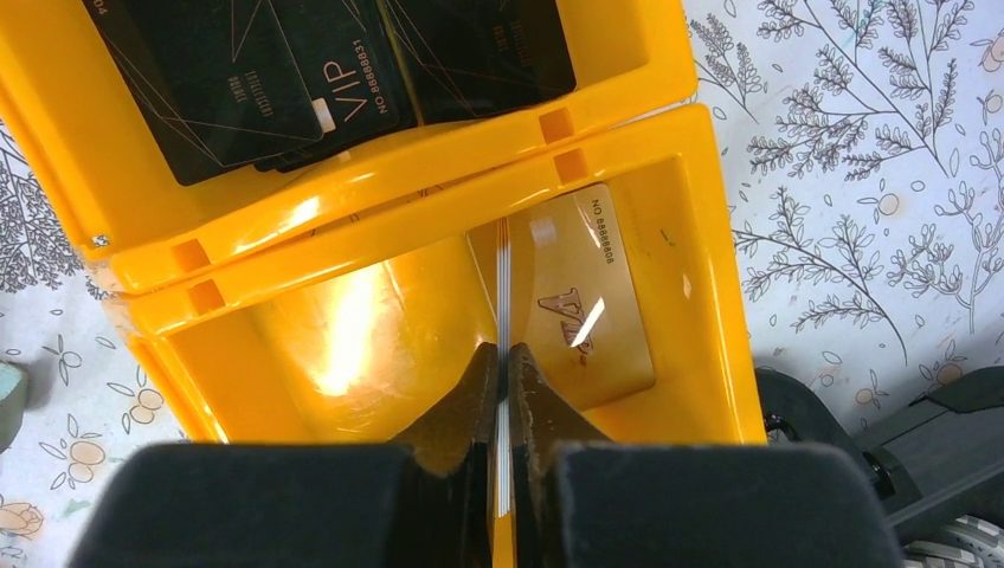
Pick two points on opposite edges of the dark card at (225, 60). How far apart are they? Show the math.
Real size ≈ 5.3 cm
Edges: (136, 97), (284, 37)
Apparent size = √((284 − 136)² + (97 − 37)²) = 160 px
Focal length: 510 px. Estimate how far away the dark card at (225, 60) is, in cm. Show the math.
Depth = focal length × real size / apparent size = 510 × 5.3 / 160 = 16.9 cm
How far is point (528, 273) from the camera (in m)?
0.19
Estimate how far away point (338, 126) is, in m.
0.18
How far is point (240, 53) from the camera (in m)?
0.17
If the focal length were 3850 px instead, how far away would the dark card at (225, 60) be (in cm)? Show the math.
Depth = focal length × real size / apparent size = 3850 × 5.3 / 160 = 127.5 cm
